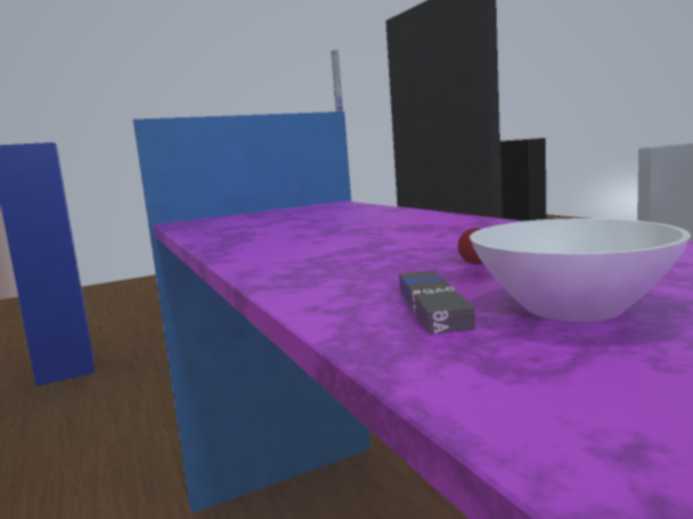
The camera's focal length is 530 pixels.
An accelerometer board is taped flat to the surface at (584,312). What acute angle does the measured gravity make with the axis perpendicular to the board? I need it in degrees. 48 degrees.
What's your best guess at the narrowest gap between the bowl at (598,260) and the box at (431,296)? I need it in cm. 3.0 cm.
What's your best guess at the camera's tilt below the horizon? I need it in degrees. 12 degrees.
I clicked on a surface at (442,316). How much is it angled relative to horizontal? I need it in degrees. 89 degrees.
